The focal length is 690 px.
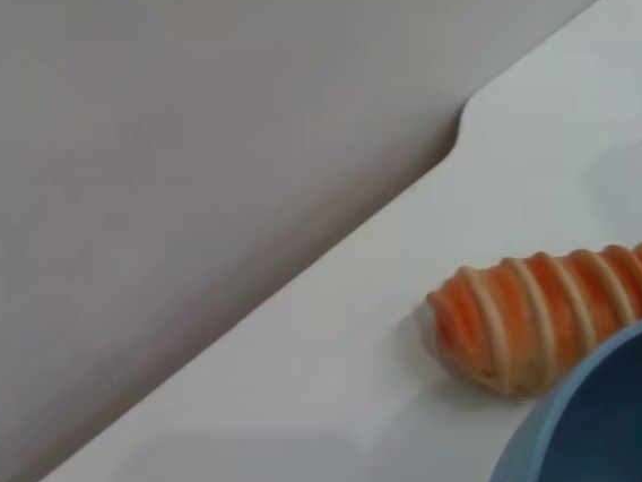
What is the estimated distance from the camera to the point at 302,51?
1.000 feet

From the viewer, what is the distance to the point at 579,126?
16.69 inches

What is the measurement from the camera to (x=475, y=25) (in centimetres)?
40.1

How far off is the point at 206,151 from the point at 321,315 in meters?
0.10

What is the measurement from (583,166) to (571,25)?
0.14 m

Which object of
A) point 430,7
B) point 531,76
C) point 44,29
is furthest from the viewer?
point 531,76

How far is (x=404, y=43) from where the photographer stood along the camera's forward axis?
358 millimetres

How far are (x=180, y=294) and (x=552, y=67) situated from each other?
0.29 m

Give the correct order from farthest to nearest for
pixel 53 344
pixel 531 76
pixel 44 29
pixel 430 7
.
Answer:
pixel 531 76, pixel 430 7, pixel 53 344, pixel 44 29

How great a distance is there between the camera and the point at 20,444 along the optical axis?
1.024 ft

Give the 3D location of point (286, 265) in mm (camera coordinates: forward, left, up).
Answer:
(394, 20, -14)

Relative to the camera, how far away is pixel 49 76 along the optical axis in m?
0.22

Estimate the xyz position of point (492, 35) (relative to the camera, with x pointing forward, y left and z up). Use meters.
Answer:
(0.422, -0.103, 0.124)

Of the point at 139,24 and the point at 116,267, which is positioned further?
the point at 116,267

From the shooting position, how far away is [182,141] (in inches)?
11.08

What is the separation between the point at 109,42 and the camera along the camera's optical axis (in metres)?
0.23

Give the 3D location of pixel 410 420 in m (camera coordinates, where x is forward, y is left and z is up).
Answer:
(0.307, -0.040, -0.080)

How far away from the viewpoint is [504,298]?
302 millimetres

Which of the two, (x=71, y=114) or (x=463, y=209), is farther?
(x=463, y=209)

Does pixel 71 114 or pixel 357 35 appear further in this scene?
pixel 357 35

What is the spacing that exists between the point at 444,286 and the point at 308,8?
5.42 inches

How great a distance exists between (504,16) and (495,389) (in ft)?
0.77

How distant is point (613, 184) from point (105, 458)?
0.30 m
